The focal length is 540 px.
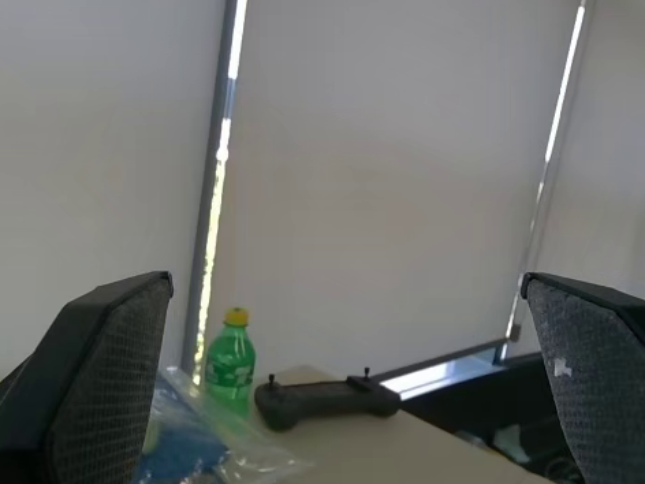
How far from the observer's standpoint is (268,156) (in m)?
0.834

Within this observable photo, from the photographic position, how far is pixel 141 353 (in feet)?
0.279

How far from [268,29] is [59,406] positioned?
2.653ft

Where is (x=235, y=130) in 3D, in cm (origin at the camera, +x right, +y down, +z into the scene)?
(-12.8, -16.5, 79.7)

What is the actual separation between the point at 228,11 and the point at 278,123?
0.570 ft

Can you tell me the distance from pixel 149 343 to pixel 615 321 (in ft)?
0.234

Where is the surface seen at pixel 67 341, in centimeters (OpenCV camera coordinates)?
(-3.3, 1.3, 6.8)

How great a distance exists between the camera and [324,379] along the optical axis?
3.209ft

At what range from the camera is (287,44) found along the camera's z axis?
0.816 m

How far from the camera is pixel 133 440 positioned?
8.1 centimetres

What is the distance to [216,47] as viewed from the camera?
2.424 ft

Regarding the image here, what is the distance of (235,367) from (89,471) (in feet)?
2.118

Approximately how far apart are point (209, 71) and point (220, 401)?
44.4 centimetres

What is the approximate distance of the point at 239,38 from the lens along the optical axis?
77.6cm

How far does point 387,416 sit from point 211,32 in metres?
0.633

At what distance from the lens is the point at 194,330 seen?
800 mm

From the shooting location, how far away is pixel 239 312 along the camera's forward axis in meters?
0.726

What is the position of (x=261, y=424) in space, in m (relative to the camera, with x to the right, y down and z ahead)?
(-0.085, 0.256, 0.750)
